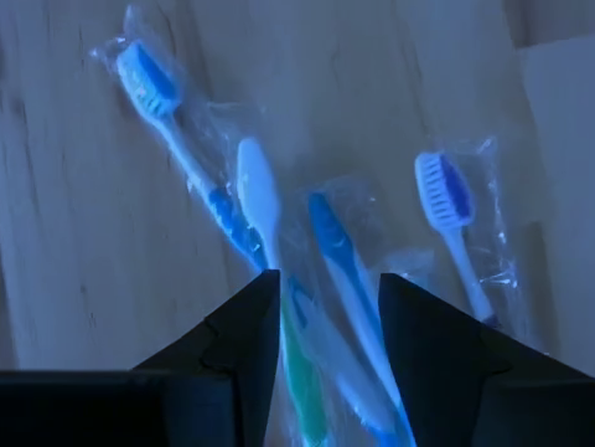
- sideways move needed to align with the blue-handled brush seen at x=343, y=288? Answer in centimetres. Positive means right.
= 0.8
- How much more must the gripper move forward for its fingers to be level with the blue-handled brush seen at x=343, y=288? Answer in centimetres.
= 3.5
